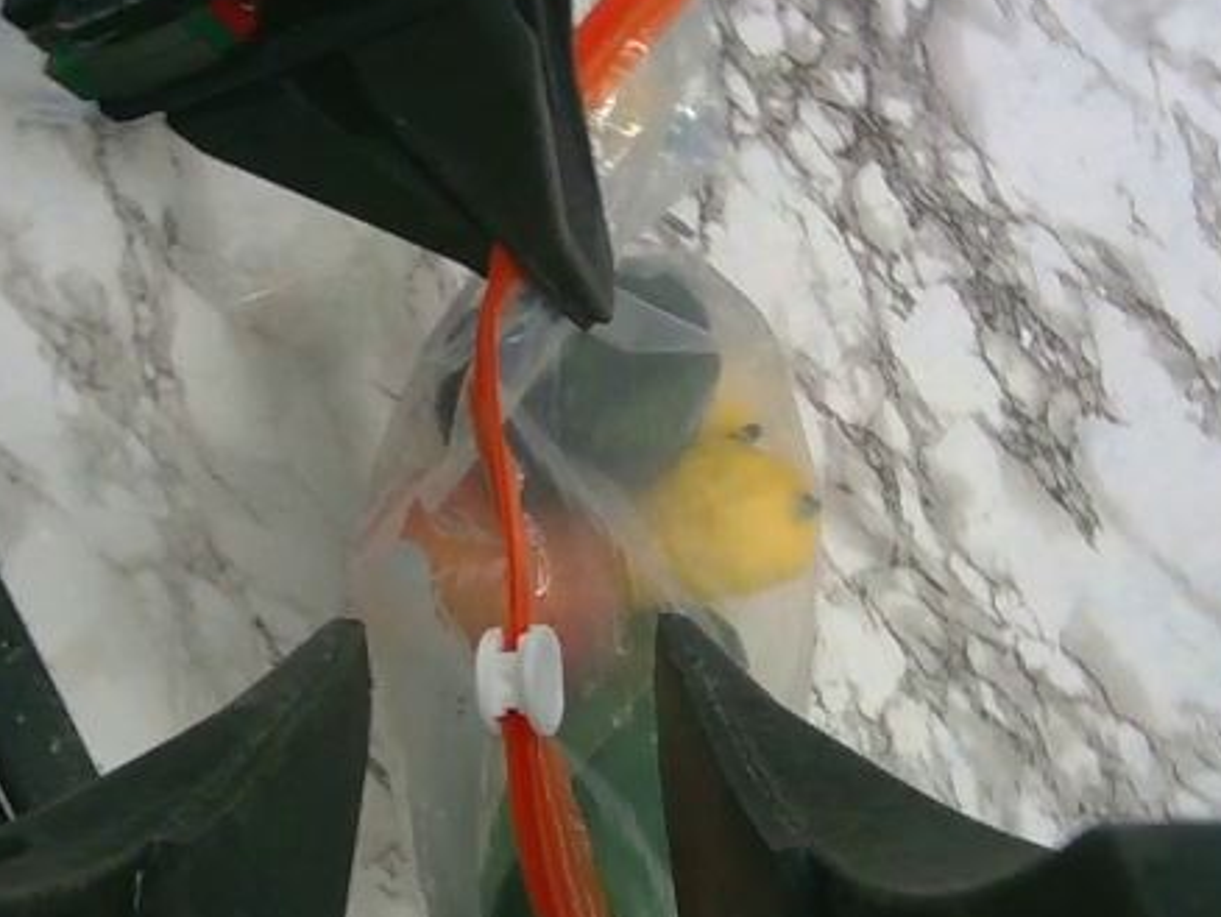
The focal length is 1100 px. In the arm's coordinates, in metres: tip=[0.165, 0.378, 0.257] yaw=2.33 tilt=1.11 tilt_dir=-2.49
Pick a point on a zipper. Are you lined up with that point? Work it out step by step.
Zipper: pixel (500, 422)
Where the gripper would land if lowered vertically: (387, 712)
Offset right in the picture ~ 0.003 m
Offset up in the picture ~ 0.039 m
Picture right, in the arm's axes = (cos(yaw), sin(yaw)) = (cos(2.33), sin(2.33)) = (-0.688, 0.725)
Picture up, in the arm's axes = (-sin(yaw), cos(yaw)) = (-0.725, -0.688)
Move = offset right * picture right + offset up * picture up = 0.003 * (-0.688, 0.725) + 0.039 * (-0.725, -0.688) = (-0.030, -0.025) m
New position = tip + move = (0.165, 0.378) + (-0.030, -0.025) = (0.135, 0.353) m
Length of the move = sqrt((-0.030)**2 + (-0.025)**2) = 0.039 m
Lined up (within 0.02 m)? 0.039 >= 0.02, so no
